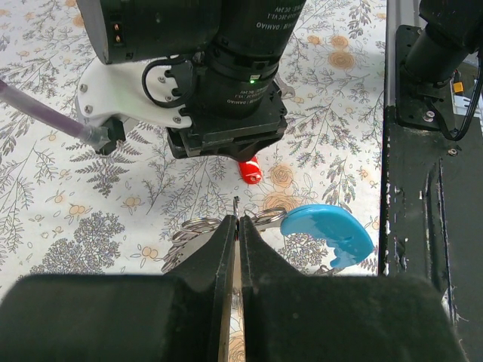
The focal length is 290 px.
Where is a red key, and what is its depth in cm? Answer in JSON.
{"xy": [250, 171], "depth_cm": 32.8}
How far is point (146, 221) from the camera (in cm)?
30.9
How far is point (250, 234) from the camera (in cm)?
11.5
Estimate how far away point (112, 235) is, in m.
0.30
